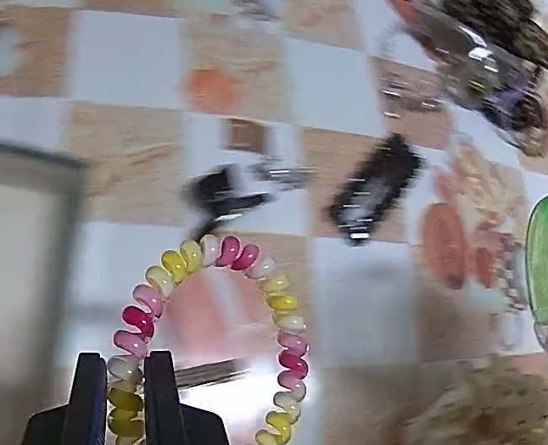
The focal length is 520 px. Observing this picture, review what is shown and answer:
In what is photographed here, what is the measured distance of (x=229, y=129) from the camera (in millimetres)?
280

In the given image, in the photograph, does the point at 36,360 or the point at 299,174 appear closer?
the point at 36,360

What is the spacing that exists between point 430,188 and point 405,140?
0.03 m

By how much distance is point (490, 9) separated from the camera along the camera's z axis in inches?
14.44

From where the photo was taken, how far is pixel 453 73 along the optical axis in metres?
0.37

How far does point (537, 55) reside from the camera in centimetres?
37.0

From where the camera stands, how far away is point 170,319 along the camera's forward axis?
0.23 metres

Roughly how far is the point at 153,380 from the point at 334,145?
223 millimetres

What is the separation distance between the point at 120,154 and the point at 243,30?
0.400 ft

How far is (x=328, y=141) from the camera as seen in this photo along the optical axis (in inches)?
11.96

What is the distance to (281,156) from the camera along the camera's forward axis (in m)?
0.29

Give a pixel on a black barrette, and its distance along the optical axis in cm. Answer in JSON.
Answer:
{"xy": [376, 188], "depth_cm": 29.7}

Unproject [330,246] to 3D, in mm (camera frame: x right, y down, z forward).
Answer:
(30, 12, 279)

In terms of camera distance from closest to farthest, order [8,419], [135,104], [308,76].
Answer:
[8,419] → [135,104] → [308,76]

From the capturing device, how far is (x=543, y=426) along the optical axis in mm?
244

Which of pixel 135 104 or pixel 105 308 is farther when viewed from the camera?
pixel 135 104

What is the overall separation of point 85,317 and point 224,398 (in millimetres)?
73

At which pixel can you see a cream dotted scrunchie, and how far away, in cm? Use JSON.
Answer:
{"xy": [482, 425], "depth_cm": 25.3}

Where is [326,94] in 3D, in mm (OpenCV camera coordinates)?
(34, -78, 317)
